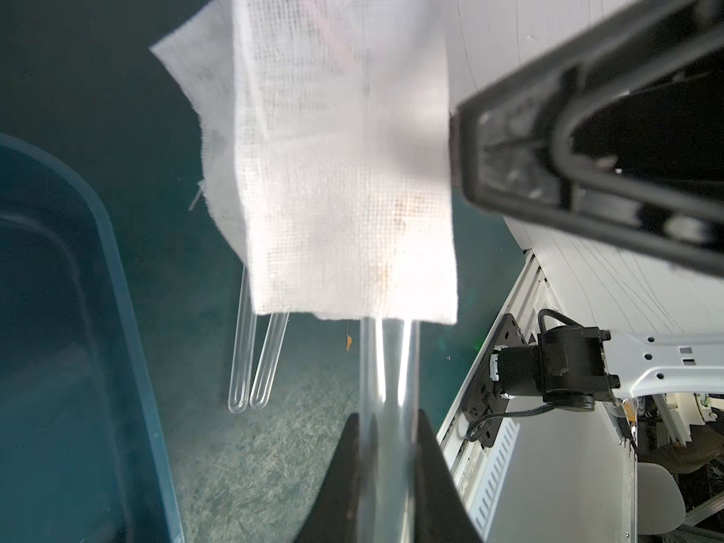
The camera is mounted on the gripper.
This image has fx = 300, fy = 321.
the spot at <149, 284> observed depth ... 221 millimeters.
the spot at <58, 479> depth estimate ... 177 millimeters.
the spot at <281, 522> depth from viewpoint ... 236 millimeters.
